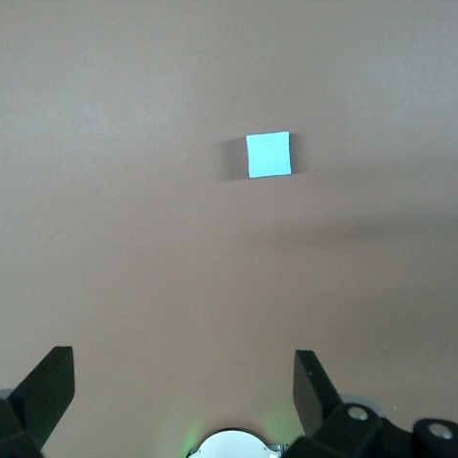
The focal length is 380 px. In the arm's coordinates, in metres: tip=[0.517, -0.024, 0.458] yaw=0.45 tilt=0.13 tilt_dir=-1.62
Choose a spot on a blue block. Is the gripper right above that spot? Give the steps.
Blue block: pixel (268, 149)
Spot straight below the gripper: (219, 211)
Error right in the picture ≈ 0.072 m
Error up in the picture ≈ 0.098 m
Picture right, in the arm's axes = (cos(yaw), sin(yaw)) = (cos(0.45), sin(0.45)) = (0.900, 0.435)
Picture up, in the arm's axes = (-sin(yaw), cos(yaw)) = (-0.435, 0.900)
Move = error right × picture right + error up × picture up = 0.072 × (0.900, 0.435) + 0.098 × (-0.435, 0.900) = (0.022, 0.120) m
New position = tip + move = (0.517, -0.024) + (0.022, 0.120) = (0.539, 0.096) m
Length of the move = √(0.022² + 0.120²) = 0.122 m
Lined up (within 0.02 m)? 0.122 ≥ 0.02, so no
